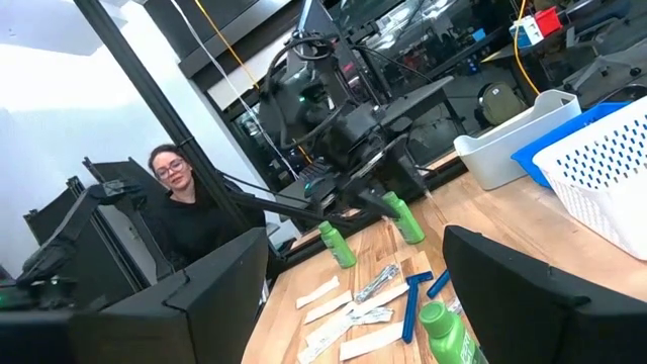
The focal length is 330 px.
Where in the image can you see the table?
(445, 228)

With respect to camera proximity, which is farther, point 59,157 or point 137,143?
point 137,143

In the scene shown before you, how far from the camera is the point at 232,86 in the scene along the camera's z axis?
3506 millimetres

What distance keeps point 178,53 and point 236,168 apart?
133.9 centimetres

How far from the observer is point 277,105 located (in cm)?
41.9

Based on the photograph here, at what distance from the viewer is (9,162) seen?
98.26 inches

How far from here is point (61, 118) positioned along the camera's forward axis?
2695 millimetres

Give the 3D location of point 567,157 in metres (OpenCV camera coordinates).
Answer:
(0.287, -0.031, 0.396)

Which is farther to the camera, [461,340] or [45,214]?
[45,214]

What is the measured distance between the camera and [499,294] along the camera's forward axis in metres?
0.08

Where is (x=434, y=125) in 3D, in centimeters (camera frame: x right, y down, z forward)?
(117.8, -64.9, 376.1)

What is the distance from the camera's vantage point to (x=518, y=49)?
6.780ft

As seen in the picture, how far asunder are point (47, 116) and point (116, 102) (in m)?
0.51

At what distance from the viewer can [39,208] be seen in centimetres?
254.1

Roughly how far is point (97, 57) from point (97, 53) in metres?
0.04

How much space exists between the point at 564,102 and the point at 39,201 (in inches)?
131.97

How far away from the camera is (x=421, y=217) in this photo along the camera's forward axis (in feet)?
2.11

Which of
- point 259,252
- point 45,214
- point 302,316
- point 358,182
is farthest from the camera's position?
point 45,214
